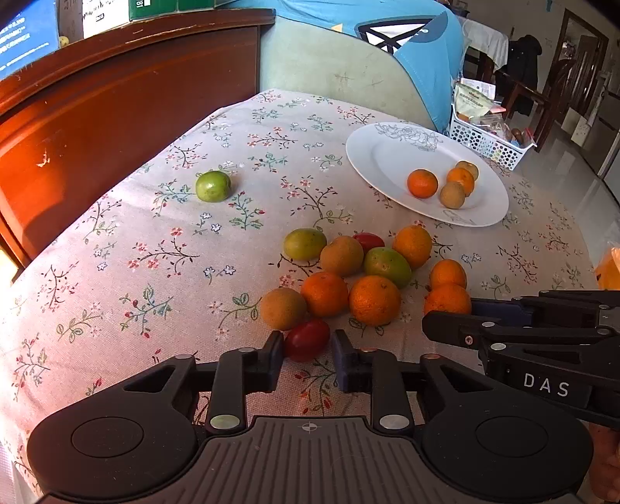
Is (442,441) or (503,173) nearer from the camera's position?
(442,441)

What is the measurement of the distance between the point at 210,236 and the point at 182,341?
9.1 centimetres

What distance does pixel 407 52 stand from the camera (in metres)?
0.311

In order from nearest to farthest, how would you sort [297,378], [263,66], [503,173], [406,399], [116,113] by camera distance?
1. [406,399]
2. [297,378]
3. [116,113]
4. [503,173]
5. [263,66]

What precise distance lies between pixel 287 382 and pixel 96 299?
0.153m

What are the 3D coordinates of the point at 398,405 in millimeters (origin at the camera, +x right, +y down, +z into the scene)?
(23, 36, 67)

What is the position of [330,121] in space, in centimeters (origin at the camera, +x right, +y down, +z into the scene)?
(2.8, -20.5, 36.7)

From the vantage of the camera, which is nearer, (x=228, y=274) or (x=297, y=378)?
(x=297, y=378)

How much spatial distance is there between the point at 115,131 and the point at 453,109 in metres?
1.233

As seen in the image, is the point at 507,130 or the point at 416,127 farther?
the point at 507,130

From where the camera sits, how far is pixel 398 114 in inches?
15.36

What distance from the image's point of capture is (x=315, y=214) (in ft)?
0.822

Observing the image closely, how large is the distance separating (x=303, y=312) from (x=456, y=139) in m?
1.282

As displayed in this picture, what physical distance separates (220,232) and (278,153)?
0.445ft

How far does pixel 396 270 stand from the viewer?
18.7 centimetres

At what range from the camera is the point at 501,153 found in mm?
1005

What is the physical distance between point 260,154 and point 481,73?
107.82 inches

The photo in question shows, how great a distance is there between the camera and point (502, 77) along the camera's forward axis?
1.545 m

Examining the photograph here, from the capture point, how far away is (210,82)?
328 millimetres

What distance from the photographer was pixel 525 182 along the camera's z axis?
340mm

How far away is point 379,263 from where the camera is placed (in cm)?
19.1

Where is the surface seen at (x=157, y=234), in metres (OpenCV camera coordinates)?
(-0.128, -0.028, 0.218)

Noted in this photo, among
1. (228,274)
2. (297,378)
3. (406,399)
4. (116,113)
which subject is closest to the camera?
(406,399)
